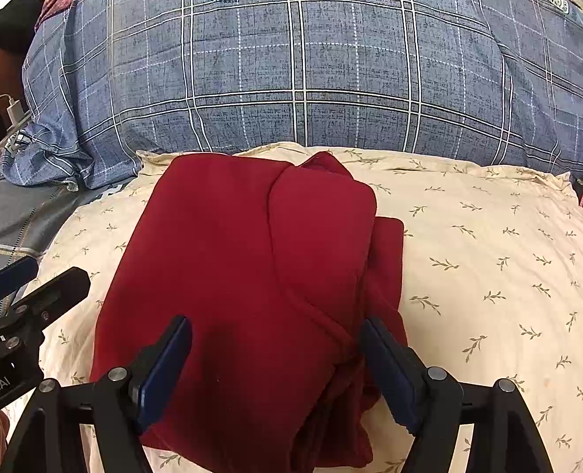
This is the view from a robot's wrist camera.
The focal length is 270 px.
In camera coordinates, the spot at (236, 325) has a depth of 138 mm.
From the lens, the spot at (291, 409) is about 102 mm away.
The spot at (368, 233) lies at roughly 169 mm from the camera.
Measured from the camera, the spot at (88, 256) is 254 mm away.
Looking through the camera, the spot at (134, 294) is about 159 mm away.
